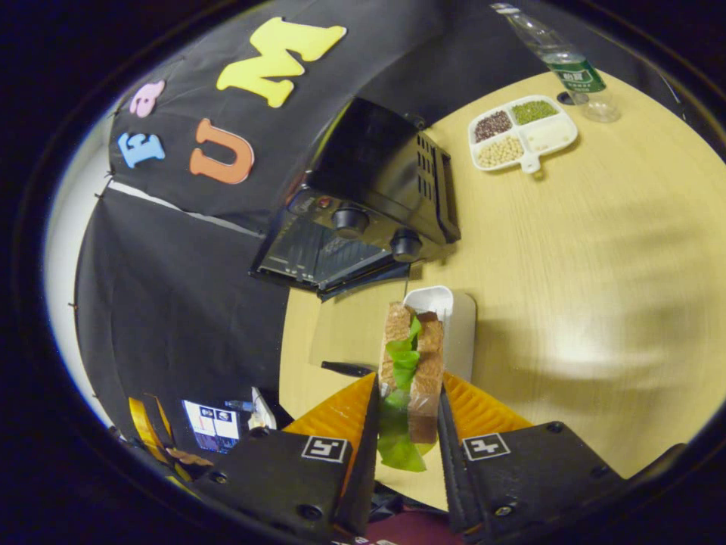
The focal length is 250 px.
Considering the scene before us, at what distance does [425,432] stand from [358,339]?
308 millimetres

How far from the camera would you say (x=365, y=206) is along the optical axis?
0.659 ft

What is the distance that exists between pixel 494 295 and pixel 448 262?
8.6 cm

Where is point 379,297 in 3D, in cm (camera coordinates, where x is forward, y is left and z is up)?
(37.0, -2.5, -4.4)

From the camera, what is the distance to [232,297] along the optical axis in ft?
3.892

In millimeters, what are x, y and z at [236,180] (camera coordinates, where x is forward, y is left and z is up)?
(797, 508, 402)

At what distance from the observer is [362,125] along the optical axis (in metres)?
0.241

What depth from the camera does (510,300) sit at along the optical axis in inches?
7.95

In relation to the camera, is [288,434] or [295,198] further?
[295,198]

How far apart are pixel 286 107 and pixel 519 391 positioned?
32.22 inches

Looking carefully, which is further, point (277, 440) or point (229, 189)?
point (229, 189)

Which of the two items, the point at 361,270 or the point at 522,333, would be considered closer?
the point at 522,333

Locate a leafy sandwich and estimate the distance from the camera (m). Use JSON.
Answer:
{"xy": [409, 371], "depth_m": 0.116}

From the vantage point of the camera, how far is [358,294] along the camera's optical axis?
0.437m

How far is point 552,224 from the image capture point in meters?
0.186

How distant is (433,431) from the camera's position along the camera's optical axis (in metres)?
0.092

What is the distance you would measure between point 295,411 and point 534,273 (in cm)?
80.0

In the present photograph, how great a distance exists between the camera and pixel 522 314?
7.31 inches
